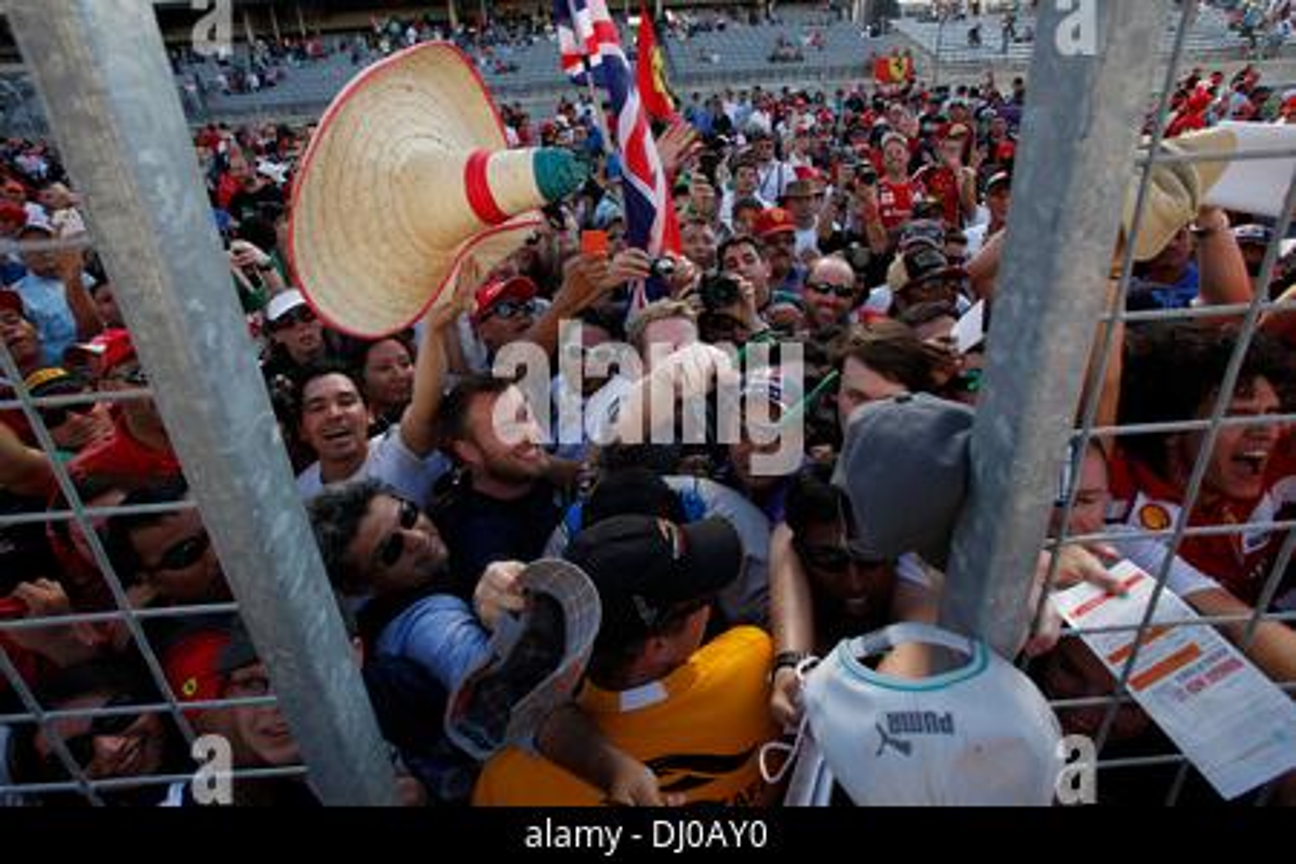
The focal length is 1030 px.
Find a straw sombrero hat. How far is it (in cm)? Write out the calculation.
Pixel: (413, 191)
Endpoints: (315, 309), (488, 93)
Apparent span = √((488 - 315)² + (309 - 93)²) = 277 px
True span ≈ 47.6 cm
Distance from the camera = focal length × true span / apparent span = 1030 × 47.6 / 277 = 177.0 cm
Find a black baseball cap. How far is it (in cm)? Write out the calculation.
Pixel: (652, 568)
Endpoints: (594, 586), (741, 542)
Apparent span = √((741 - 594)² + (586 - 542)²) = 153 px
True span ≈ 22.4 cm
Distance from the camera = focal length × true span / apparent span = 1030 × 22.4 / 153 = 150.8 cm
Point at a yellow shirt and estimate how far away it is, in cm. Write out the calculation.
Pixel: (666, 732)
Endpoints: (473, 802), (767, 698)
Apparent span = √((767 - 473)² + (802 - 698)²) = 312 px
True span ≈ 46.8 cm
Distance from the camera = focal length × true span / apparent span = 1030 × 46.8 / 312 = 154.5 cm
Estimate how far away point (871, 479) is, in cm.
107.8
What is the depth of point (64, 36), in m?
0.899
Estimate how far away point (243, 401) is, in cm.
104.9
